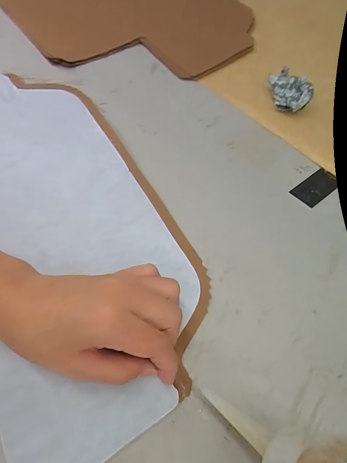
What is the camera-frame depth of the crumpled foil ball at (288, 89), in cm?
38.3
